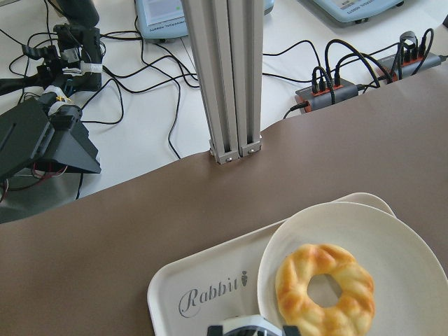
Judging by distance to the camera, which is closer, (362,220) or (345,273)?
(345,273)

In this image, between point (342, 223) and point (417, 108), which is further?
point (417, 108)

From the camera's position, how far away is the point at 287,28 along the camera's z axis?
714 mm

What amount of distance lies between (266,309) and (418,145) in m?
0.302

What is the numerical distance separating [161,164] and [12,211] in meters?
0.265

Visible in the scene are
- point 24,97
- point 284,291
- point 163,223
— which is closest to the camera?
point 284,291

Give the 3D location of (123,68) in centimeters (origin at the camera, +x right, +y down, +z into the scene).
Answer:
(-21.9, -21.4, 70.1)

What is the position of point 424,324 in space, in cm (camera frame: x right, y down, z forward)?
(20.8, 16.4, 33.5)

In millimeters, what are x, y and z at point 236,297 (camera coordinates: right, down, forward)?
(13, 150, 370)

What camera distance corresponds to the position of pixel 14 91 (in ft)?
2.286

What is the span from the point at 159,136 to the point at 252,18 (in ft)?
1.237

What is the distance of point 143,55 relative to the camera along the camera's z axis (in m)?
0.713

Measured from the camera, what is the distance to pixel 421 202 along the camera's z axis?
405mm

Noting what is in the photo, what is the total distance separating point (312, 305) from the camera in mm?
337

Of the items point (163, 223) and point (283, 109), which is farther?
point (283, 109)

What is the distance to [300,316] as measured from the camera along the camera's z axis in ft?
1.086

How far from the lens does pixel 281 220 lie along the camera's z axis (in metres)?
0.407

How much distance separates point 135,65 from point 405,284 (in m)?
0.631

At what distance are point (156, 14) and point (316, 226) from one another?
60.0cm

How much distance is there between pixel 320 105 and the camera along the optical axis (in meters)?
0.573

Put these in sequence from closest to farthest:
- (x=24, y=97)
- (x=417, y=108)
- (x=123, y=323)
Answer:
1. (x=123, y=323)
2. (x=417, y=108)
3. (x=24, y=97)

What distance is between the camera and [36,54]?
0.623 metres

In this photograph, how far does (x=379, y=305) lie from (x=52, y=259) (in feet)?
1.291
